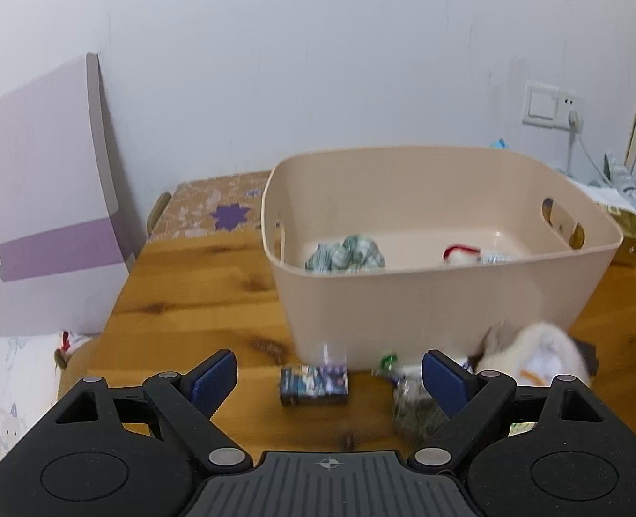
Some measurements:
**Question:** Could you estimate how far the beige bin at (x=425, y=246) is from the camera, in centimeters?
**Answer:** 39.9cm

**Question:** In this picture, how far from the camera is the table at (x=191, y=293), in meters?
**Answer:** 0.370m

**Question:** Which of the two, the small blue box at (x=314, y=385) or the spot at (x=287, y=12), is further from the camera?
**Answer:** the spot at (x=287, y=12)

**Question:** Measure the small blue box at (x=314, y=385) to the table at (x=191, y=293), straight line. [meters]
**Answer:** 0.195m

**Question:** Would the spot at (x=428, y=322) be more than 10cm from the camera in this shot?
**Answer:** yes

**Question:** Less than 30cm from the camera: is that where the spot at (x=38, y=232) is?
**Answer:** no

